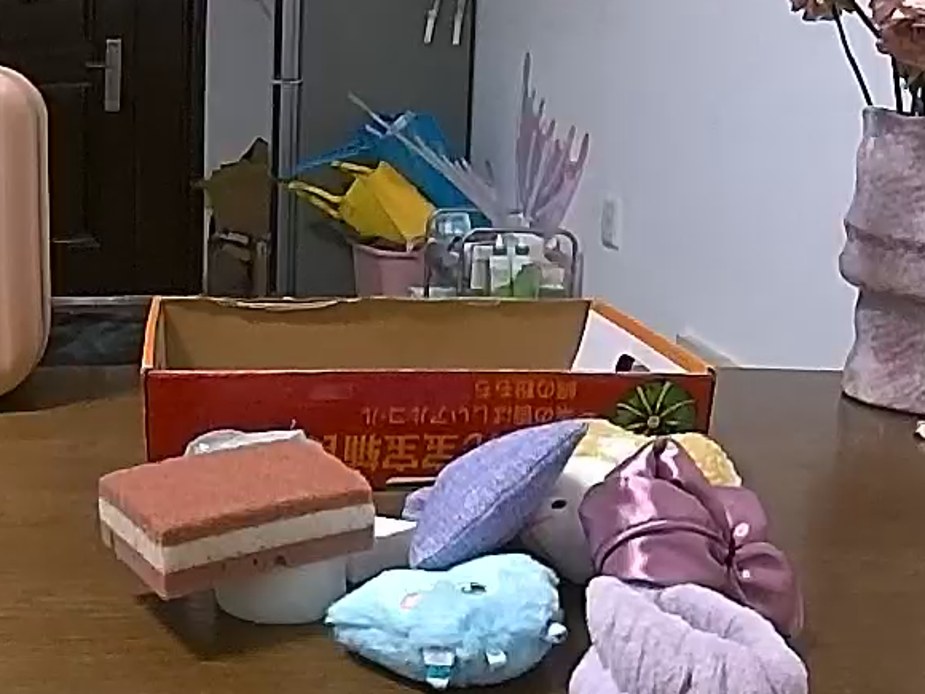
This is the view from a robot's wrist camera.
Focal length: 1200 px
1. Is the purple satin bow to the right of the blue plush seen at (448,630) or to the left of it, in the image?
right
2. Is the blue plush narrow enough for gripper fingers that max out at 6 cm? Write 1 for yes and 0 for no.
1
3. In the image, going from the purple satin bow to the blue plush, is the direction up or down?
down
